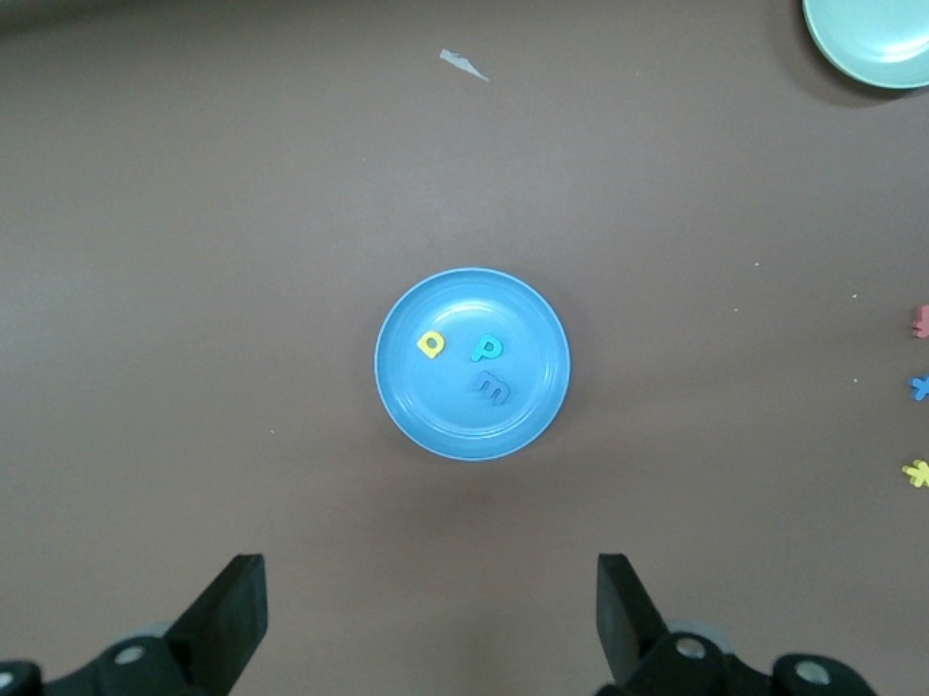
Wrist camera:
Could you tell me whether the blue plate @ x=472, y=358 would fit into a gap 10 centimetres wide? True or false? Answer: false
What's the camera depth reading for the blue plate @ x=472, y=358? Answer: Relative to the camera, the blue plate @ x=472, y=358 sits at a depth of 58.6 centimetres.
